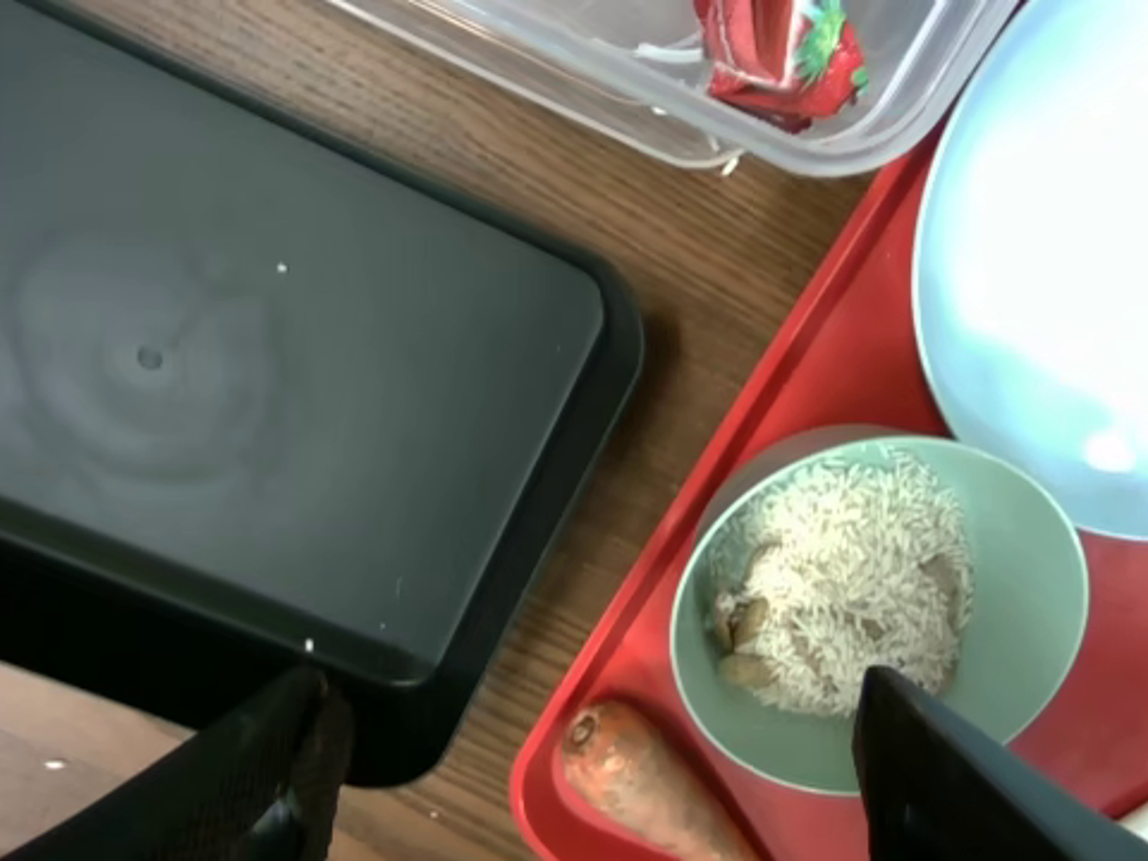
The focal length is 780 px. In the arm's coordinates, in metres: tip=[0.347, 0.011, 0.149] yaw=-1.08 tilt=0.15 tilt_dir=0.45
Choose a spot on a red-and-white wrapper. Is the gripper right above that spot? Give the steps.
Red-and-white wrapper: at (776, 44)
Spot straight below the gripper: (595, 410)
Gap right in the image ≈ 0.035 m
Gap up in the image ≈ 0.088 m
Image right, in the arm's axes = (cos(yaw), sin(yaw)) = (cos(-1.08), sin(-1.08)) = (0.471, -0.882)
Image up, in the arm's axes = (-sin(yaw), cos(yaw)) = (0.882, 0.471)
Move = gap right * image right + gap up * image up = 0.035 * (0.471, -0.882) + 0.088 * (0.882, 0.471) = (0.094, 0.011) m
New position = tip + move = (0.347, 0.011) + (0.094, 0.011) = (0.441, 0.022) m
Length of the move = sqrt(0.094^2 + 0.011^2) = 0.095 m
Lined up (within 0.02 m)? 0.095 >= 0.02, so no
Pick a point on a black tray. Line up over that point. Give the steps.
Black tray: at (149, 359)
Spot straight below the gripper: (595, 410)
Gap right in the image ≈ -0.141 m
Gap up in the image ≈ 0.008 m
Image right, in the arm's axes = (cos(yaw), sin(yaw)) = (cos(-1.08), sin(-1.08)) = (0.471, -0.882)
Image up, in the arm's axes = (-sin(yaw), cos(yaw)) = (0.882, 0.471)
Move = gap right * image right + gap up * image up = -0.141 * (0.471, -0.882) + 0.008 * (0.882, 0.471) = (-0.059, 0.128) m
New position = tip + move = (0.347, 0.011) + (-0.059, 0.128) = (0.288, 0.139) m
Length of the move = sqrt((-0.059)^2 + 0.128^2) = 0.141 m
Already lined up (within 0.02 m)? 0.141 >= 0.02, so no
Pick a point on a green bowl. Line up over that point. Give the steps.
Green bowl: at (883, 596)
Spot straight below the gripper: (595, 410)
Gap right in the image ≈ 0.093 m
Gap up in the image ≈ -0.063 m
Image right, in the arm's axes = (cos(yaw), sin(yaw)) = (cos(-1.08), sin(-1.08)) = (0.471, -0.882)
Image up, in the arm's axes = (-sin(yaw), cos(yaw)) = (0.882, 0.471)
Move = gap right * image right + gap up * image up = 0.093 * (0.471, -0.882) + (-0.063) * (0.882, 0.471) = (-0.012, -0.112) m
New position = tip + move = (0.347, 0.011) + (-0.012, -0.112) = (0.335, -0.101) m
Length of the move = sqrt((-0.012)^2 + (-0.112)^2) = 0.113 m
Already lined up (within 0.02 m)? 0.113 >= 0.02, so no
